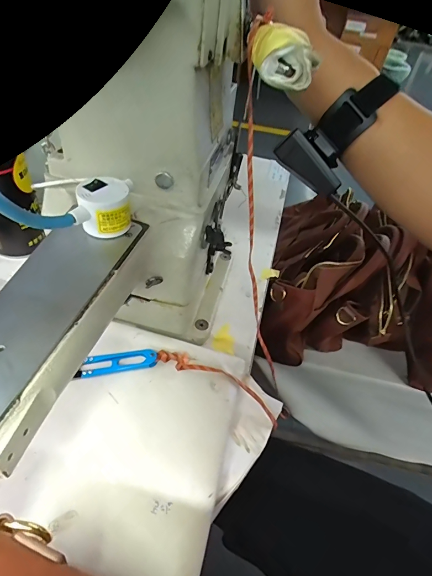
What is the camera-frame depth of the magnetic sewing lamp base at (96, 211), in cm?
25.7
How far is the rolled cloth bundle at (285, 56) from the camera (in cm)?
21.5
